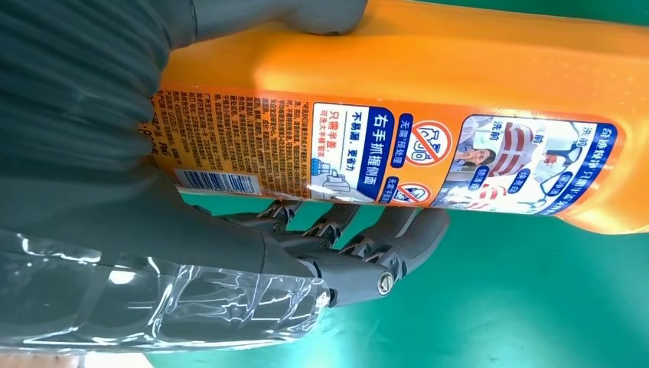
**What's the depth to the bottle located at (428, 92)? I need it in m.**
about 0.129 m

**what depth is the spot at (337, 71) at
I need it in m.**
about 0.130 m

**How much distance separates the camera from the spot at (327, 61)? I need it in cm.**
about 13.0 cm

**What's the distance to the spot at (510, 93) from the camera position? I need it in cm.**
about 12.9 cm

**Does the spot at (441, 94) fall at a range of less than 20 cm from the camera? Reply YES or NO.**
YES

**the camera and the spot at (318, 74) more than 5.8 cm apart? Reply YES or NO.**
YES

